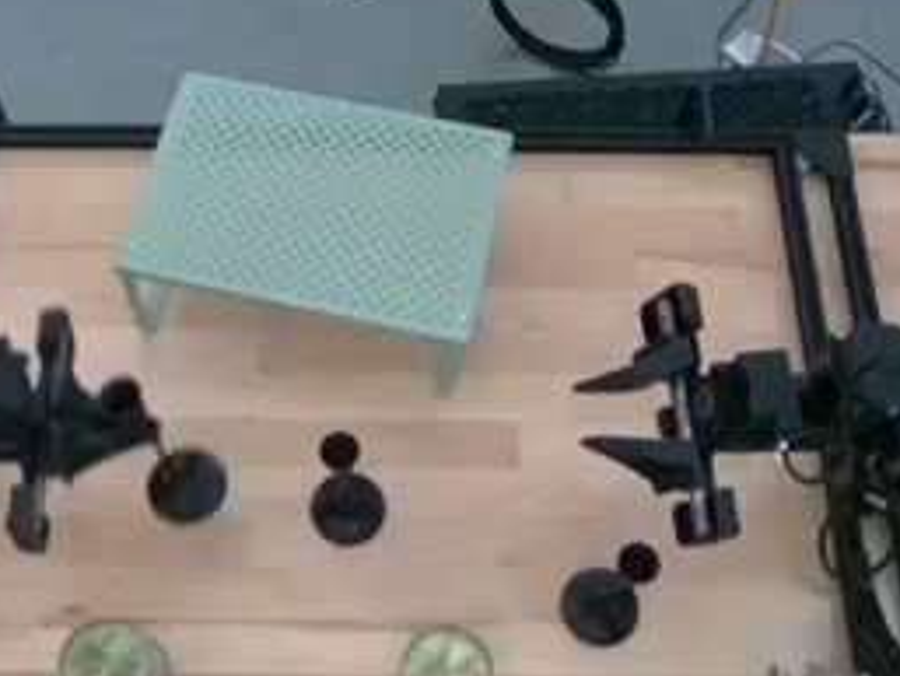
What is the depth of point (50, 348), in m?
0.852
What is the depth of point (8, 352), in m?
0.770
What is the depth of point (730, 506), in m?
0.732
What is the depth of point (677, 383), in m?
0.786
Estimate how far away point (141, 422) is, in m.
0.826
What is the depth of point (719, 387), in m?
0.768
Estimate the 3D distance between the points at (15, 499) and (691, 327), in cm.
48.7
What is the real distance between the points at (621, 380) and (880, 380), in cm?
16.3
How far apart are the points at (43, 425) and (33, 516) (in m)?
0.082
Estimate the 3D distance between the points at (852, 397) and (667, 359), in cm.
12.2
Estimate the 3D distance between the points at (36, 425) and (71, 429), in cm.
2.7
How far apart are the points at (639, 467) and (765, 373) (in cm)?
11.0
